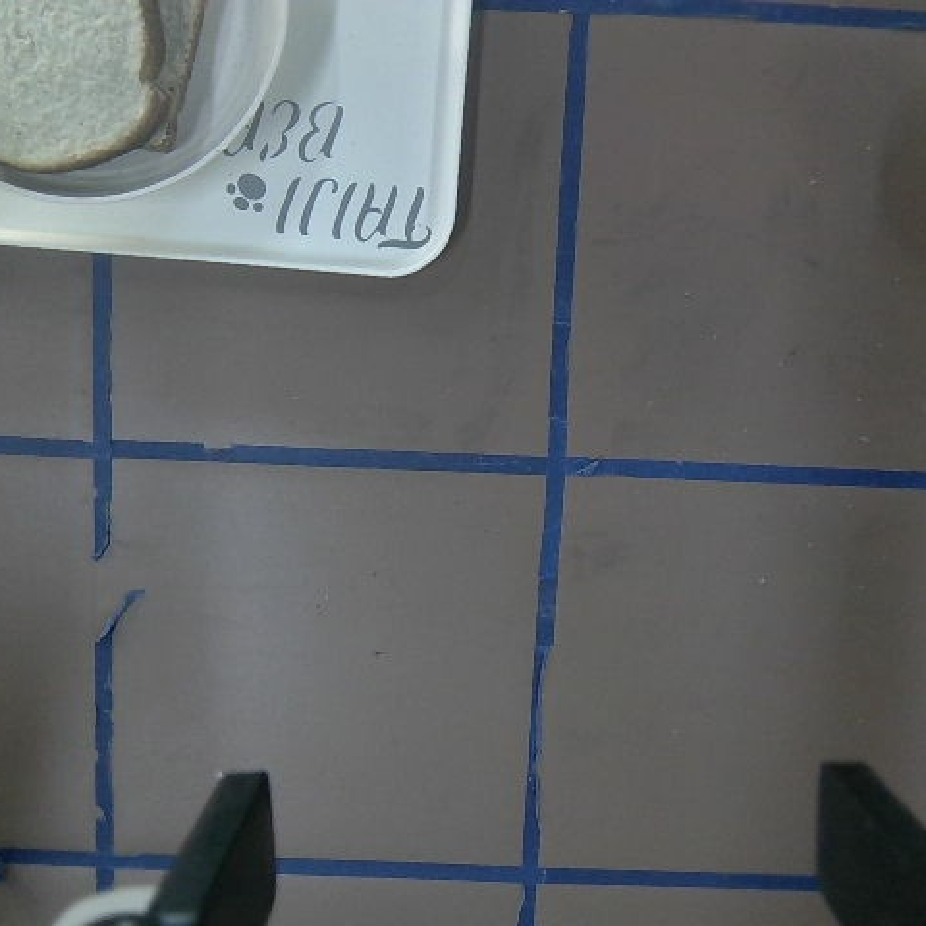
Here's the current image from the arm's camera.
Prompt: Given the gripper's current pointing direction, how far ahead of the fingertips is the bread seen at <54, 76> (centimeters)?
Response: ~29.0 centimeters

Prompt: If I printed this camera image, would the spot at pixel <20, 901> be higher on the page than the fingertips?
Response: no

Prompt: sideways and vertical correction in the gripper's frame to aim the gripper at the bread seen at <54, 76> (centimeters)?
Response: 21.2 centimeters to the left, 21.1 centimeters up

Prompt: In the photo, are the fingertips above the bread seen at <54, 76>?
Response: no

